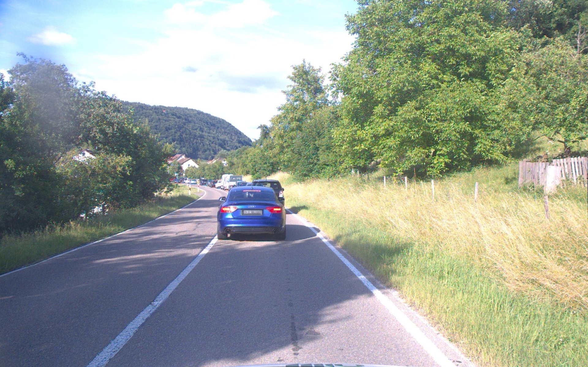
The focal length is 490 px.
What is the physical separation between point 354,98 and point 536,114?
1050 centimetres

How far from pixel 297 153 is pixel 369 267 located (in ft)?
143

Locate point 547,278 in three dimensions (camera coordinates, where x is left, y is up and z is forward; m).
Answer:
(-3.35, -1.26, 6.65)

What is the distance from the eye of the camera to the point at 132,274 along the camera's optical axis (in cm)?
815

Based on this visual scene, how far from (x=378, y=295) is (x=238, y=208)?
6.15 metres

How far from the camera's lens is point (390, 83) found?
23654 millimetres

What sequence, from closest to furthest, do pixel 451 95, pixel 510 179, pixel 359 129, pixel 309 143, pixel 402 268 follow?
pixel 402 268
pixel 510 179
pixel 451 95
pixel 359 129
pixel 309 143

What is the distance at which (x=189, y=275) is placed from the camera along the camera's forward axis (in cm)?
816

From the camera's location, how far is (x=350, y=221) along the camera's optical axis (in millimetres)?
15689

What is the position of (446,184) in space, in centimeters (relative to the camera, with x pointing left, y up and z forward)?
(-602, -16, 2007)

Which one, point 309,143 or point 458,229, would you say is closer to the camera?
point 458,229

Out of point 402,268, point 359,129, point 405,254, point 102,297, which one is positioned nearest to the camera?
point 102,297

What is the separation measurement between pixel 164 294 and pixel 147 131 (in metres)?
27.3

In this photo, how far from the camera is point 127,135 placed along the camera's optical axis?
2563cm

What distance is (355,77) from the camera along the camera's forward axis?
24.3m

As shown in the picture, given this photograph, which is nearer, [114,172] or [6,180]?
[6,180]

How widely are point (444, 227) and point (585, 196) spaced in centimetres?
564

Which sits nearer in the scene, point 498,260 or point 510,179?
point 498,260

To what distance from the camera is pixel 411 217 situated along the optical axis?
1296 cm

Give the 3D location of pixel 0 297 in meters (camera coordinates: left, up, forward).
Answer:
(3.93, -1.47, 6.53)

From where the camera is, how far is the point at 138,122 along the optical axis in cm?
2569

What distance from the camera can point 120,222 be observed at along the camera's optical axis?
54.7ft

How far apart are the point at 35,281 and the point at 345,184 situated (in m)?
27.8
